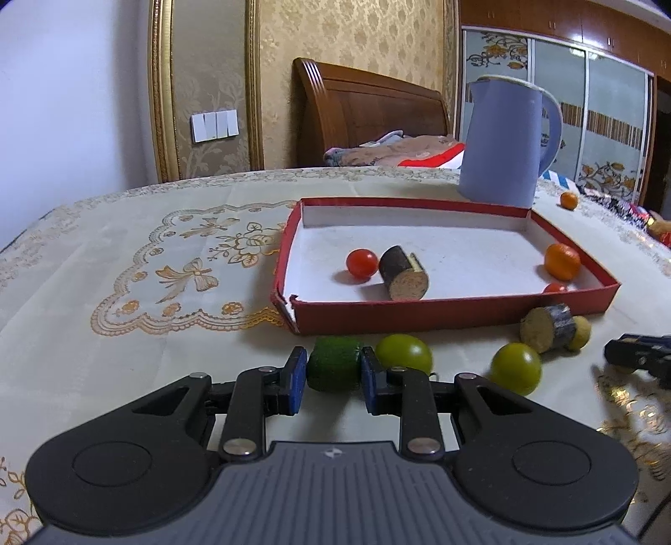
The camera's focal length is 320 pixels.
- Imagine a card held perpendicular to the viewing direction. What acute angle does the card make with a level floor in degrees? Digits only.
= 59
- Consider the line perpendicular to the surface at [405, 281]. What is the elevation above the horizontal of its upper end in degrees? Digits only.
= 1
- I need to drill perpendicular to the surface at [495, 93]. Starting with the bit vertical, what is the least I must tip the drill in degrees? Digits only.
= 90
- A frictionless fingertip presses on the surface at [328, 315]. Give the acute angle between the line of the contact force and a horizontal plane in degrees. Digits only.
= 8
